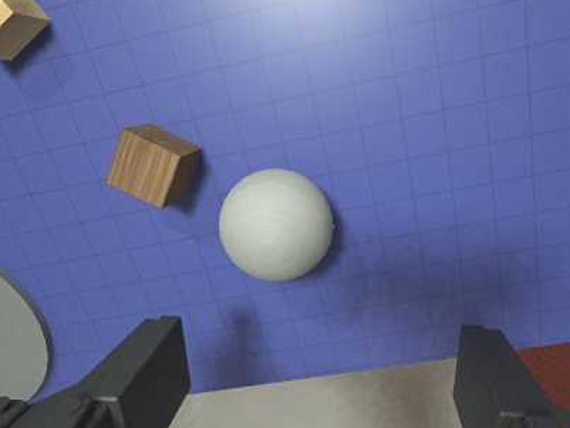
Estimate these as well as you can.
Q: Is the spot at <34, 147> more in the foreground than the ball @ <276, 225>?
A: no
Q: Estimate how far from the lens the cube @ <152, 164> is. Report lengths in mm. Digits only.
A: 144
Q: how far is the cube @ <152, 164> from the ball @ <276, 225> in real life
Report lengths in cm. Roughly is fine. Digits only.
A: 5
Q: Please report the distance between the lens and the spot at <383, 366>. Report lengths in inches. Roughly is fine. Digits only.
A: 7
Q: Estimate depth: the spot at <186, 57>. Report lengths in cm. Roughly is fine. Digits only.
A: 15
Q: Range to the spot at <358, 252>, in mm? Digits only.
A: 163
